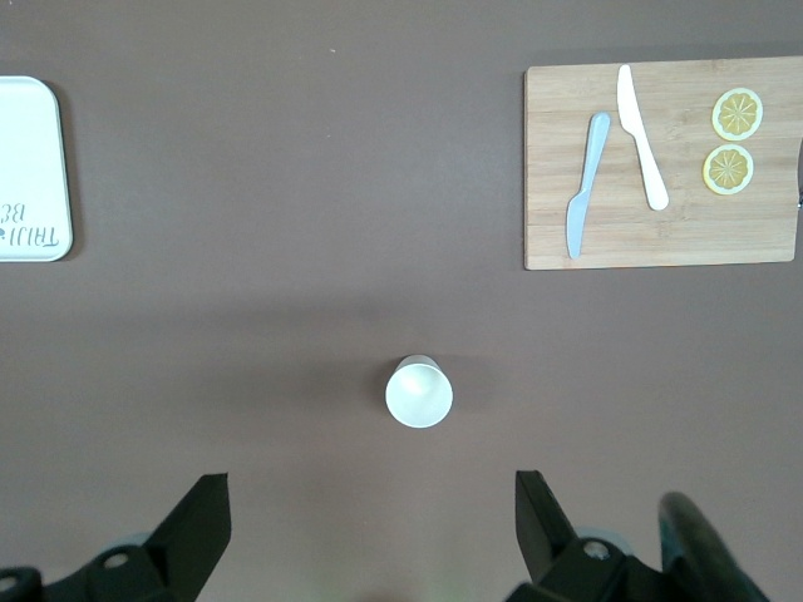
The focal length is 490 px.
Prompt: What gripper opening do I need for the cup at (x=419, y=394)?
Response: 7.8 cm wide.

